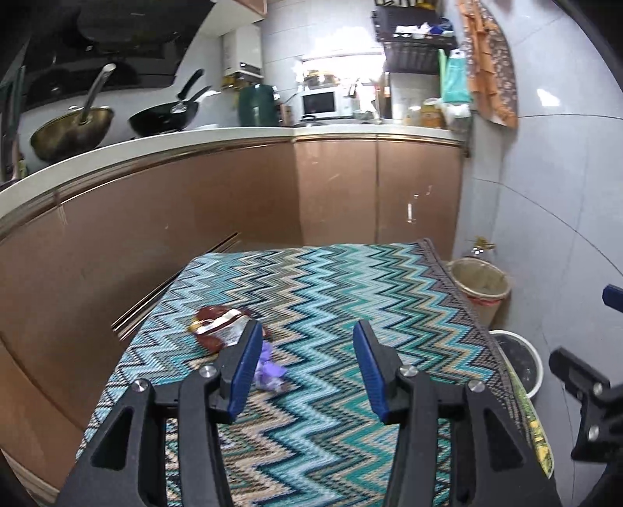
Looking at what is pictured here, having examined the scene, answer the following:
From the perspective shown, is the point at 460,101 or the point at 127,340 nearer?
the point at 127,340

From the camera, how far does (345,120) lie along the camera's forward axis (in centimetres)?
147.6

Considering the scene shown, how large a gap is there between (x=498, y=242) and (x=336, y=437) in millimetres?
1038

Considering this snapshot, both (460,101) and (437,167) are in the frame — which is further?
(437,167)

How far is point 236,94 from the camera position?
139.8 cm

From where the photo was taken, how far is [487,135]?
68.8 centimetres

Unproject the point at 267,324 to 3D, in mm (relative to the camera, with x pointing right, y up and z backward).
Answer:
(-63, -94, -355)

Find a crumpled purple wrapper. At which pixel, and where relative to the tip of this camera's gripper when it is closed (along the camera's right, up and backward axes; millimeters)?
[268,373], offset (-43, -86, -110)

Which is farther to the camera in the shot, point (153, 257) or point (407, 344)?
point (153, 257)

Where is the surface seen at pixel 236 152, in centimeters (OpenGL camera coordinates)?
(-25.8, 39.4, -76.8)

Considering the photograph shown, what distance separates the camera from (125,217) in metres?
0.42

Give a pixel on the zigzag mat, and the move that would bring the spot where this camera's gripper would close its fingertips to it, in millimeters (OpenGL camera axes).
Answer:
(330, 312), offset (36, -44, -240)

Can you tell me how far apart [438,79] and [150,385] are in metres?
1.95

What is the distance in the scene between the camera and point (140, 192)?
0.45m

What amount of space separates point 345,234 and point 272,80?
139.8cm

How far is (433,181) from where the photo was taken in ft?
3.41

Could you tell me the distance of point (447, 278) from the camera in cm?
41.2

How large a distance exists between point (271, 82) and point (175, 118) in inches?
48.69

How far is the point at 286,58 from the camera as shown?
1382 millimetres
